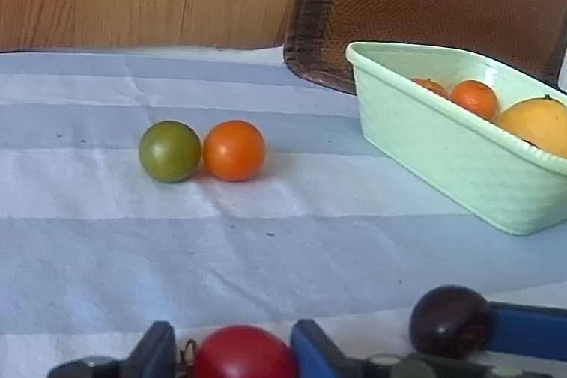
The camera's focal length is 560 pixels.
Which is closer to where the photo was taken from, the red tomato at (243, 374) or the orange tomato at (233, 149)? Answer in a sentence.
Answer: That's the red tomato.
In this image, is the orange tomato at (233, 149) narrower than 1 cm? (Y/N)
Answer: N
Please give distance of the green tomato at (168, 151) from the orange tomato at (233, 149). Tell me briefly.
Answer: About 3.0 cm, straight-line.
